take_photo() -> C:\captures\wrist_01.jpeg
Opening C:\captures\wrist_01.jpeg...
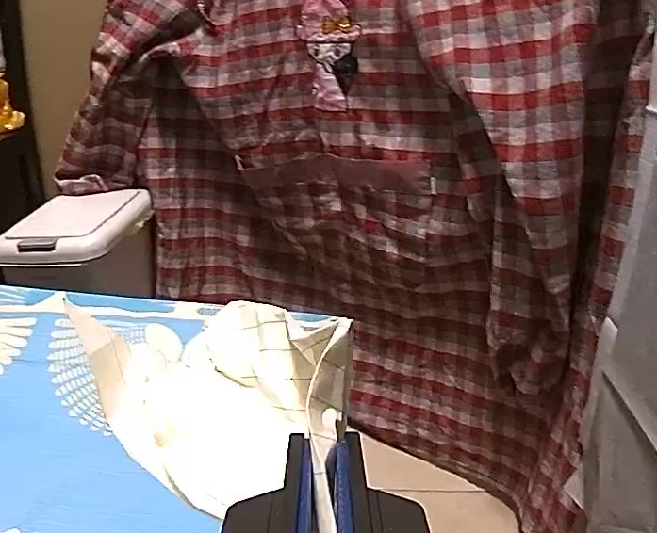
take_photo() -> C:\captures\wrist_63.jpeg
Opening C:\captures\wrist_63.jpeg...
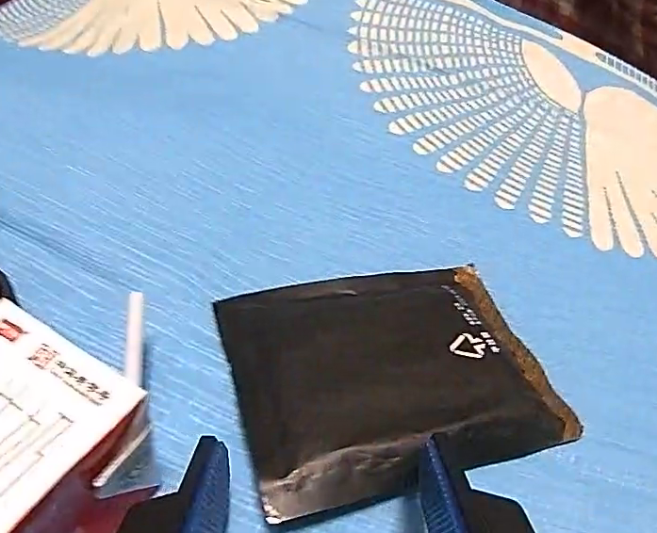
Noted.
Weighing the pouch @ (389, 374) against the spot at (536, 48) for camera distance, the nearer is the pouch @ (389, 374).
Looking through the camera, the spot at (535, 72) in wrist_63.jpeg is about 29.5 cm away.
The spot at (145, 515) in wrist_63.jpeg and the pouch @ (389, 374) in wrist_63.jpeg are 7.9 cm apart.
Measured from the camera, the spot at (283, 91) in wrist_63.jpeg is 25.7 cm away.
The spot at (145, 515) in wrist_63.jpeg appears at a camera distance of 8.8 cm.
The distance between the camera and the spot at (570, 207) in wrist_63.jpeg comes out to 22.6 cm.
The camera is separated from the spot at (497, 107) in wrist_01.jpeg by 50.1 cm.
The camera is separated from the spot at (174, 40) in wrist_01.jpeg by 77.4 cm.
